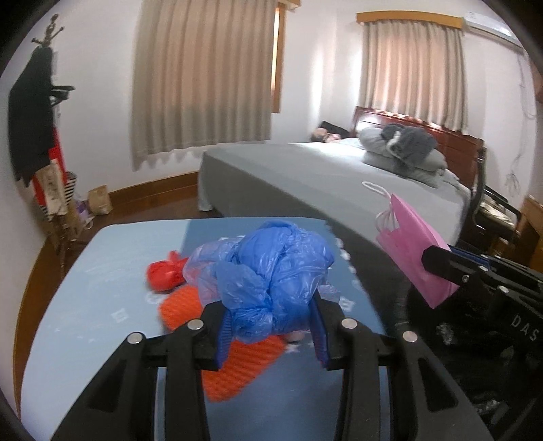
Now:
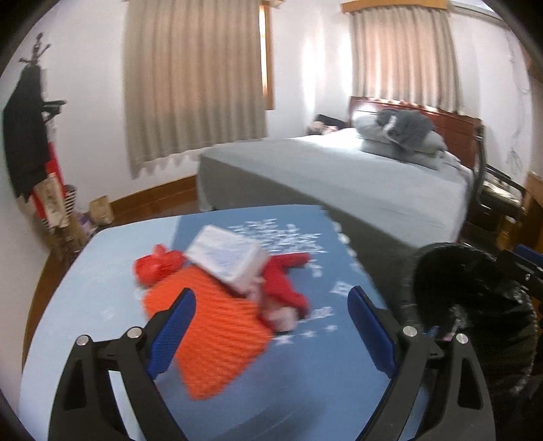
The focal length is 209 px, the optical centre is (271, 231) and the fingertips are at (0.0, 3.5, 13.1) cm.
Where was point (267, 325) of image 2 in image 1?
[279, 335]
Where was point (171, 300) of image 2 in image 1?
[193, 309]
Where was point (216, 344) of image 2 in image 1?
[233, 352]
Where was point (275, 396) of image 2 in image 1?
[285, 399]
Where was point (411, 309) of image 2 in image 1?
[404, 326]
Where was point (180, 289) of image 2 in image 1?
[200, 299]
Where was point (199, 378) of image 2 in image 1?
[218, 382]
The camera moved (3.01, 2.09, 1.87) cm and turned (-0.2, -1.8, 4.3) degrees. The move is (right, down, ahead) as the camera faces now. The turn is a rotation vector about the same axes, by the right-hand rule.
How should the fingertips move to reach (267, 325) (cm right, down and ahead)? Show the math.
In image 1: (279, 335)
Lens distortion: too large to triangulate
Depth by eye ≈ 20.8 cm
Right of the camera ≈ -0.4 cm
Down from the camera ≈ 10.0 cm
From the fingertips = (right, down, depth) - fingertips = (-0.4, 10.0, 20.8) - (0.0, 3.5, 13.1) = (-0.4, 6.5, 7.7) cm
Would closing now pinch that exact spot? no
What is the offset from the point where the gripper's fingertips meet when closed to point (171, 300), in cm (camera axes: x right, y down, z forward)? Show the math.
In image 1: (193, 309)
Lens distortion: too large to triangulate
Depth by eye ≈ 20.9 cm
Right of the camera ≈ -11.4 cm
Down from the camera ≈ 7.9 cm
From the fingertips = (right, down, depth) - fingertips = (-11.4, 7.9, 20.9) - (0.0, 3.5, 13.1) = (-11.4, 4.4, 7.8) cm
Would closing now pinch that exact spot? no
